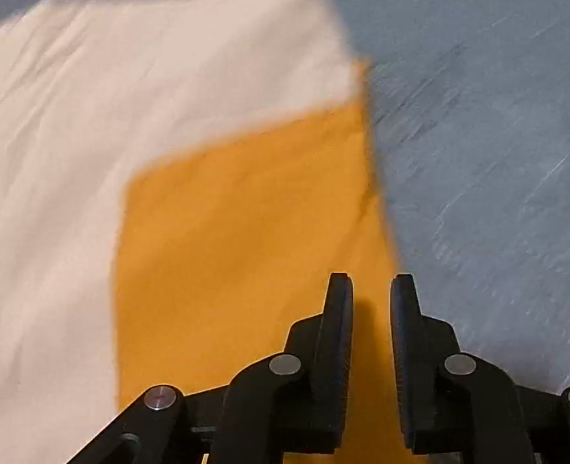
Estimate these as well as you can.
In this image, the depth of the yellow panel at pixel (246, 230) is roughly 0.219 metres.
Checking the spot at (177, 8) against the spot at (126, 224), the one with less depth is the spot at (126, 224).
Along the camera's viewing axis, the spot at (382, 172) is 0.240 metres out.
Between the spot at (417, 117) and the spot at (366, 257), the one closer to the camera is the spot at (366, 257).
